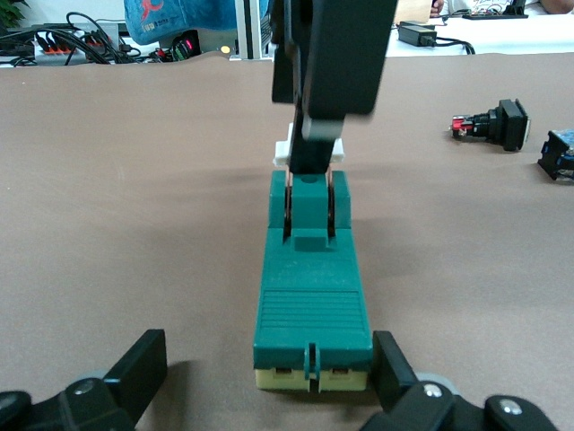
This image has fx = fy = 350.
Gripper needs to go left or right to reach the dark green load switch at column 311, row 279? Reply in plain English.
To bring the tool in line with the dark green load switch at column 311, row 279, nudge it right.

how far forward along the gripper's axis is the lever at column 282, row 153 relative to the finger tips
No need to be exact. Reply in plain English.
The gripper's remaining advance to be level with the lever at column 282, row 153 is 4 cm.

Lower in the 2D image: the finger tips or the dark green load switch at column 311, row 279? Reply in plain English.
The finger tips are lower in the 2D image.

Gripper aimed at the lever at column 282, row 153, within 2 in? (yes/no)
no

